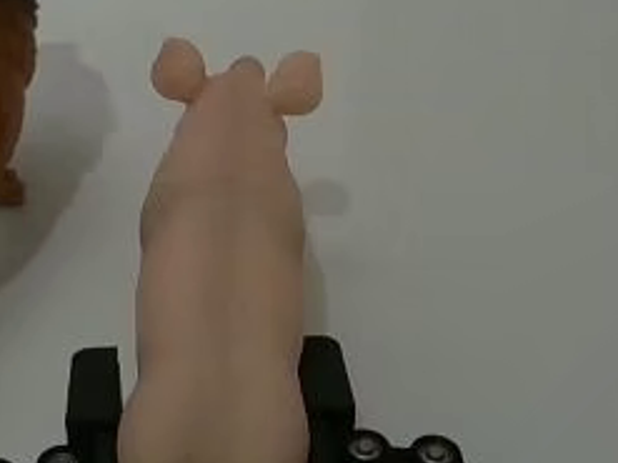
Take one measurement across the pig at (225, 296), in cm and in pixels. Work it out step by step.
Real span ~ 2.8 cm
Edge pixels: (139, 289), (303, 304)
Span in the image = sqrt((303 - 139)**2 + (304 - 289)**2) = 165 px
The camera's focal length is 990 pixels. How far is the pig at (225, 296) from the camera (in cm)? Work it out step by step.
Depth = focal length * real span / span in the image = 990 * 2.8 / 165 = 16.8 cm
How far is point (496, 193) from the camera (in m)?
0.22
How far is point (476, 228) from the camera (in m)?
0.21
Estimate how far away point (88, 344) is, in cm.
20.0
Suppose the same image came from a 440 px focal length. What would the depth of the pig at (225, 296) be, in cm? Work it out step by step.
Depth = focal length * real span / span in the image = 440 * 2.8 / 165 = 7.5 cm
